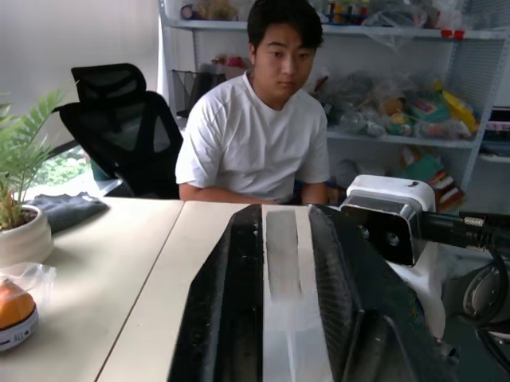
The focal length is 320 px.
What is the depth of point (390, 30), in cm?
135.0
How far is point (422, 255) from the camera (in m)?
0.174
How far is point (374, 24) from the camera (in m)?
1.377
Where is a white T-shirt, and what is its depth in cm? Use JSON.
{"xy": [249, 149], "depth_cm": 96.5}
